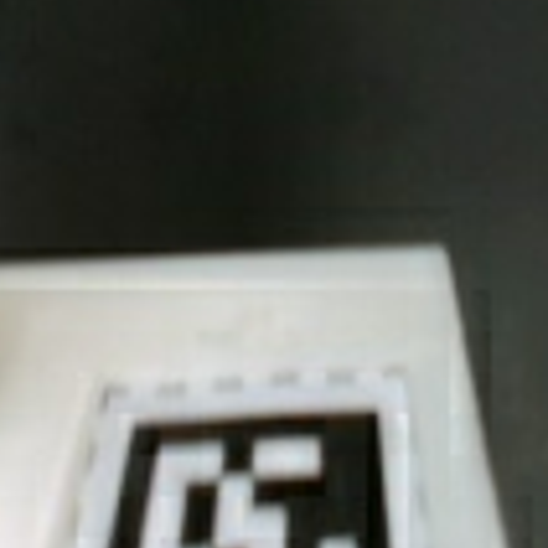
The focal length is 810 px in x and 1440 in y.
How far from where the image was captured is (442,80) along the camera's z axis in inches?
5.10

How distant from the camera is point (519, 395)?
5.59 inches

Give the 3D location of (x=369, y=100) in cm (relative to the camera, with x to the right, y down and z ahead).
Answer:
(1.5, -1.6, 13.1)

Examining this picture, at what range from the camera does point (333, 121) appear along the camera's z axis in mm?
132

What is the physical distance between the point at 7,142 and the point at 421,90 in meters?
0.067

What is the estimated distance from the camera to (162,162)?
13.5cm

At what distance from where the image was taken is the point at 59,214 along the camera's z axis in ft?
0.453

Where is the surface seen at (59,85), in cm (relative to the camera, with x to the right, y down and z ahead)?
(-3.4, -1.7, 13.3)

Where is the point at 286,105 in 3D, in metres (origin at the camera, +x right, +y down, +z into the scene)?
(0.002, -0.015, 0.132)

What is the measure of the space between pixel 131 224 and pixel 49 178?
0.54 inches

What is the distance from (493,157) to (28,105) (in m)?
0.076

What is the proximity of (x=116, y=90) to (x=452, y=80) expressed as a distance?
0.054 metres

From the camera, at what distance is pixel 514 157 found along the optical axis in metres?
0.132

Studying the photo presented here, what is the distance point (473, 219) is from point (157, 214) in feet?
0.173

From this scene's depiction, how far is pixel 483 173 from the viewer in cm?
13.3

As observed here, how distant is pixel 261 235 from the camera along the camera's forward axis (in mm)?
137

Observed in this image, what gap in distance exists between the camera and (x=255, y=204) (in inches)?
5.35
